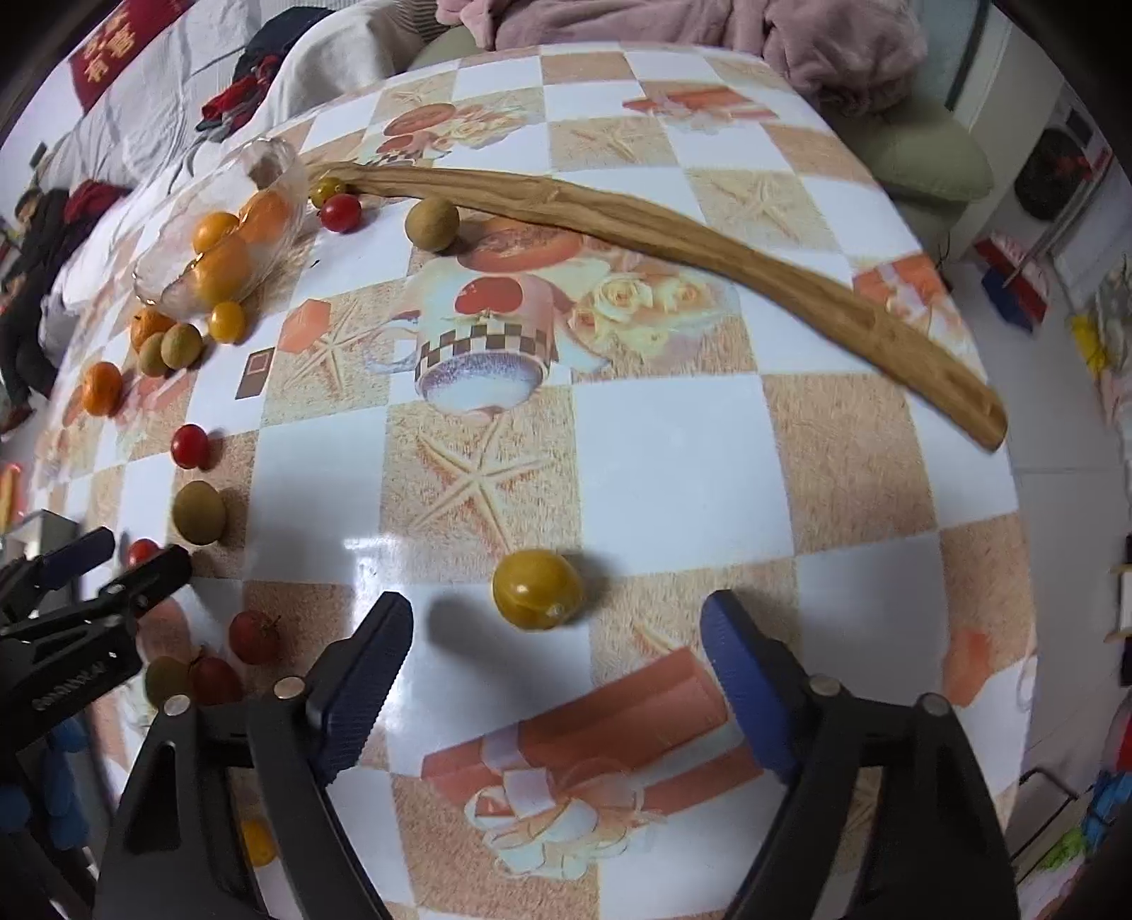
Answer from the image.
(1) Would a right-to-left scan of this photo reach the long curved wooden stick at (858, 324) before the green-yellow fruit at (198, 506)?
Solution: yes
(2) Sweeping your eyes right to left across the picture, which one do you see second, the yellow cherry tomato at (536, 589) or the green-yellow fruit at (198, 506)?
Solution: the green-yellow fruit
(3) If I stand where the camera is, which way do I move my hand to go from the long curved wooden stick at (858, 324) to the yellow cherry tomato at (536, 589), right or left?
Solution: left
